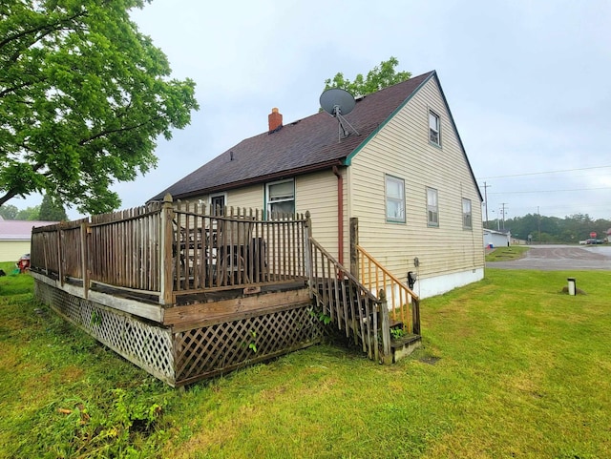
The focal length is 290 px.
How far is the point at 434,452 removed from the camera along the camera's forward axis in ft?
7.91

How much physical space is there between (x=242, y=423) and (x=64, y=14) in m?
11.1

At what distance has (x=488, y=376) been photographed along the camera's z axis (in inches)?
152

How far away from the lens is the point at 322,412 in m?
3.03

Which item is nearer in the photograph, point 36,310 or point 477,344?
point 477,344

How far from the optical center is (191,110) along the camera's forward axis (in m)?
11.5

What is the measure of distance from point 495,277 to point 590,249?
43687mm

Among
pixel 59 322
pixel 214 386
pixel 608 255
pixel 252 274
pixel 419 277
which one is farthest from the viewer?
pixel 608 255

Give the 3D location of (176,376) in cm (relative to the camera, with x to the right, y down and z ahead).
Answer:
(-152, 172, 343)

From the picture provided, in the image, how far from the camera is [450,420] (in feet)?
9.37

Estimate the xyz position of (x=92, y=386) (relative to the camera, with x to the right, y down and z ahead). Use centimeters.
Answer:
(-263, 194, 361)

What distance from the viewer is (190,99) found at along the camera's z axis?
1115 centimetres

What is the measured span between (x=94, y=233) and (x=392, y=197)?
6.85 metres

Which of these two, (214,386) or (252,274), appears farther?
(252,274)

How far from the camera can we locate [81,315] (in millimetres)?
5988

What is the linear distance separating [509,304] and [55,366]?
392 inches

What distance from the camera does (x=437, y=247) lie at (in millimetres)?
10109

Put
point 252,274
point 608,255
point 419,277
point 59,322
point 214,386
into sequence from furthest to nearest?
point 608,255
point 419,277
point 59,322
point 252,274
point 214,386

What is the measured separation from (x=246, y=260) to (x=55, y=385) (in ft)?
9.18

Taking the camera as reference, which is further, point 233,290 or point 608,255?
point 608,255

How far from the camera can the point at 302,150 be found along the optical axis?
8.73 meters

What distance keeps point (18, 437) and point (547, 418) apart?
4.99 meters

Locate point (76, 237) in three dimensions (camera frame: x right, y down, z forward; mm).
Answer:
(-4350, 145, 5574)
